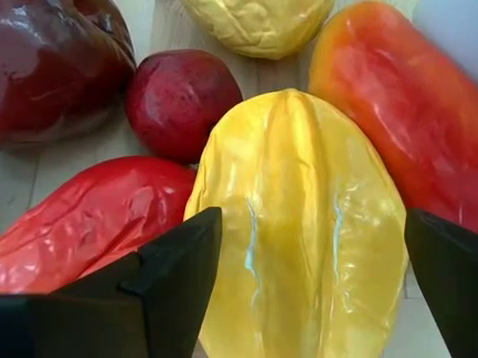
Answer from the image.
Input: Please find the distance between the ribbed yellow fruit at (297,220) and the gripper's fingertips.
Output: 0.3 in
Input: Tell me whether the small dark red fruit at (180,99) is left or right of the end effector.
A. left B. right
Output: A
Input: In the gripper's frame of reference, is the small dark red fruit at (180,99) up or down from the jaws' axis, and how much?
A. 1.2 in down B. 1.2 in up
Output: B
Input: Left or right: where is the orange-red fruit at (420,115) relative to the jaws?
A. right B. left
Output: A
Input: Quick one: in the hand's frame, is the red wrinkled pepper up or down from the tool line, and how far?
Output: 0.1 in down
Input: In the tool frame, what's the up-or-down component of the offset to the orange-red fruit at (420,115) from the tool axis?
A. 1.0 in up B. 1.0 in down
Output: A
Input: Would you say the red wrinkled pepper is left or right of the gripper?
A. right B. left
Output: B
Input: distance from camera to the small dark red fruit at (180,99)?
A. 5.2 in B. 15.4 in C. 3.0 in D. 8.9 in
Output: A
